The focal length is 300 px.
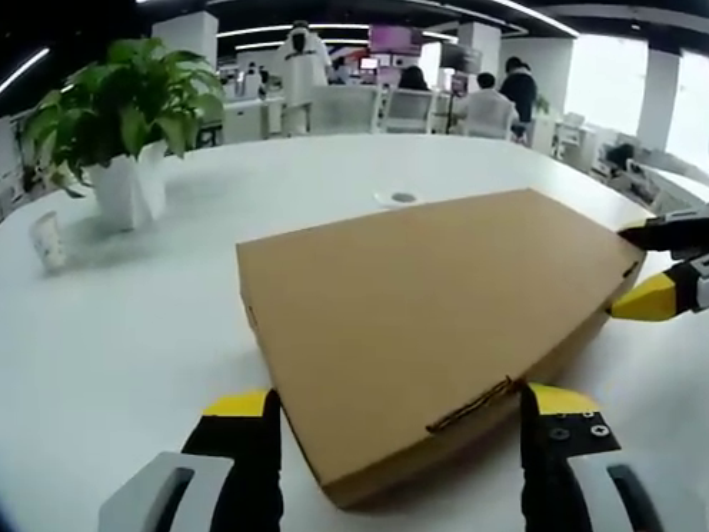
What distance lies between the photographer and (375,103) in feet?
6.072

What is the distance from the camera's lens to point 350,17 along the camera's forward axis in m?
4.905

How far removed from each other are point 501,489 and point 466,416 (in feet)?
0.335

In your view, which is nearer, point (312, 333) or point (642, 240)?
point (312, 333)

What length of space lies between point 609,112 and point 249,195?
18.610 ft

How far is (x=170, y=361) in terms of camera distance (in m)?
0.216

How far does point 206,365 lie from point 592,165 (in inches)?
200.64

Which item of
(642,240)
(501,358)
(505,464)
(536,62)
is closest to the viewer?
(501,358)

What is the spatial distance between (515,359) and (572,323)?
4.3 cm

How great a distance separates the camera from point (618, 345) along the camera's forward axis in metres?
0.205

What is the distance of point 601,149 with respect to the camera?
123.80 inches

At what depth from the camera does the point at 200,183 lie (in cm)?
57.6

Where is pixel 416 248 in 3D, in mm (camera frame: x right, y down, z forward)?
(36, -10, 174)

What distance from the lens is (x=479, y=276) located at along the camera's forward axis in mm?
151

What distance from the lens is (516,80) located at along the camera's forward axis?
2587mm

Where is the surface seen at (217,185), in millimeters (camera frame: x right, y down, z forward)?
(-281, -159, 557)

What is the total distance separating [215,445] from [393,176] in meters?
0.565

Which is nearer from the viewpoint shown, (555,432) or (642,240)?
(555,432)

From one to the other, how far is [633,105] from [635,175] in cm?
154.4

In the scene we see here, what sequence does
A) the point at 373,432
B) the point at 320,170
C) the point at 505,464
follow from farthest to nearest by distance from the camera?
1. the point at 320,170
2. the point at 505,464
3. the point at 373,432

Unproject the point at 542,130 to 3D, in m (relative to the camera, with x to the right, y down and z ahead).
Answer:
(2.603, -1.936, 3.383)

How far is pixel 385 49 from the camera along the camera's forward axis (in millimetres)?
2689

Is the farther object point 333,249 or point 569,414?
point 333,249
